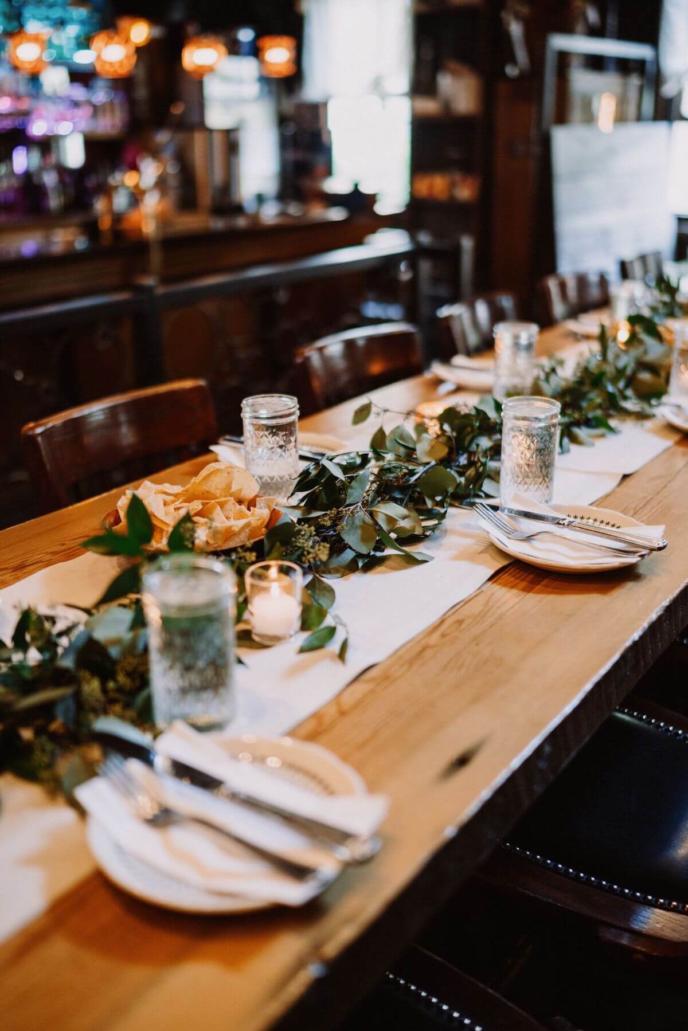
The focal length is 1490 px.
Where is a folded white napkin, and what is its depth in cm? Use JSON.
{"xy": [250, 824], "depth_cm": 96.1}
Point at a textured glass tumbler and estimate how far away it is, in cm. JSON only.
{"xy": [190, 638], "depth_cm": 106.0}
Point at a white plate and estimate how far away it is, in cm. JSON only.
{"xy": [196, 899], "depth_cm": 92.7}
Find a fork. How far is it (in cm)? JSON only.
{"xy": [172, 815], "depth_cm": 98.7}
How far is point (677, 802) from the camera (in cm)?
148.4
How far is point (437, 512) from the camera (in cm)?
150.7
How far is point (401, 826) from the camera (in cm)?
100.1
